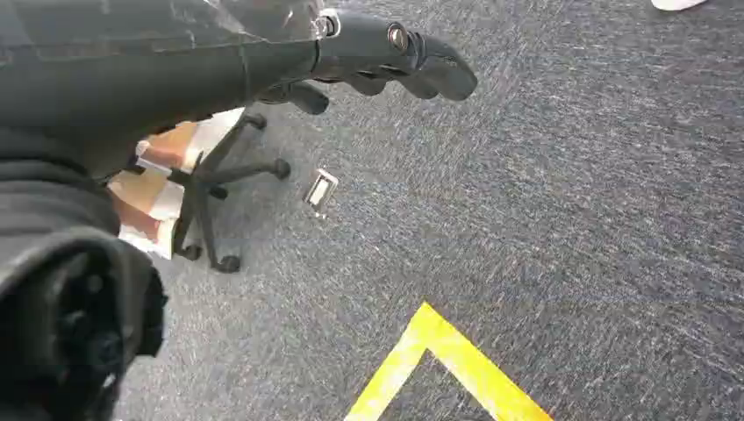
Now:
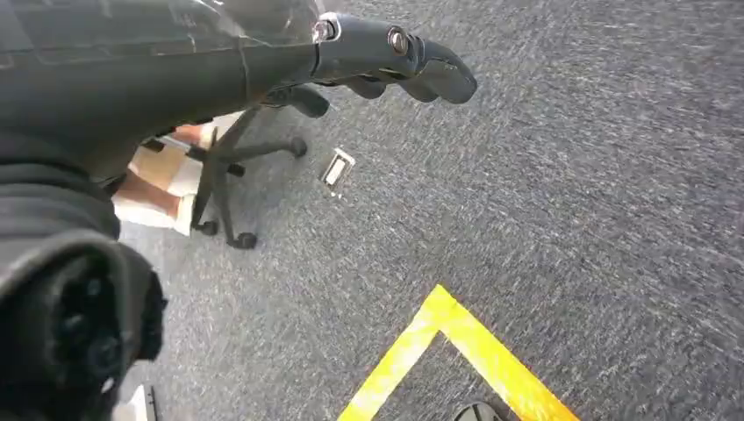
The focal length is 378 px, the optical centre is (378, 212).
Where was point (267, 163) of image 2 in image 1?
[250, 185]
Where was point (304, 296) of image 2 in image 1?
[290, 319]
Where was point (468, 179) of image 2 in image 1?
[450, 196]
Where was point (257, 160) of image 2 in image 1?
[240, 182]
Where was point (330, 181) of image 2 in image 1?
[314, 201]
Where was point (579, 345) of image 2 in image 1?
[564, 357]
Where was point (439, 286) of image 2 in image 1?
[425, 304]
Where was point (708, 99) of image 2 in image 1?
[671, 115]
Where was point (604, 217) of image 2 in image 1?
[581, 230]
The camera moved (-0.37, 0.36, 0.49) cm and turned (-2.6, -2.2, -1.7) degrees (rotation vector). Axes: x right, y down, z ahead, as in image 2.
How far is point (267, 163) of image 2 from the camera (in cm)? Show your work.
Match in image 1: (250, 185)
Lens distortion: small
Without the rotation = (250, 185) rotated by (2.6, 2.2, 1.7) degrees = (267, 165)
Disparity in y = 165 - 163 = 2 px, too small to triangulate
Depth: about 113.9 cm
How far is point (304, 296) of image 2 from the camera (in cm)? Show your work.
Match in image 1: (290, 319)
Lens distortion: small
Without the rotation = (290, 319) rotated by (2.6, 2.2, 1.7) degrees = (303, 298)
Disparity in y = 298 - 296 = 2 px, too small to triangulate
Depth: about 87.0 cm
